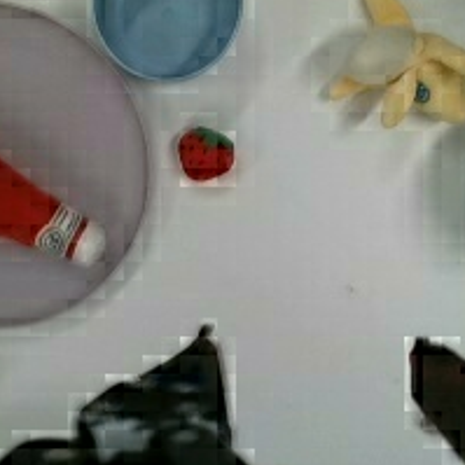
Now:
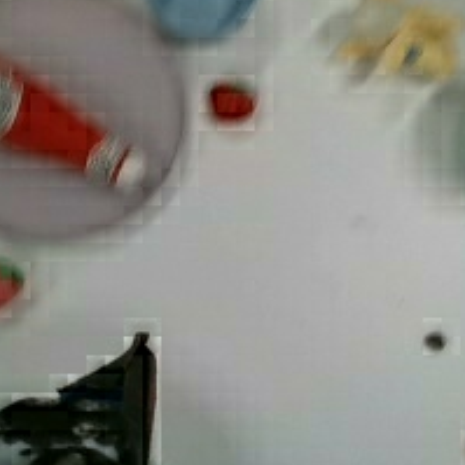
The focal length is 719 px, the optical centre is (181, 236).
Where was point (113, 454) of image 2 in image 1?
on the gripper
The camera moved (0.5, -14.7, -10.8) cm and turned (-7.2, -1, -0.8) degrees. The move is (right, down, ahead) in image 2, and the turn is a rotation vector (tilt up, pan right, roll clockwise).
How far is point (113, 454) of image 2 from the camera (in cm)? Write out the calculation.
Match in image 1: it moves with the camera, so can't triangulate
Estimated depth ≈ 10.9 cm
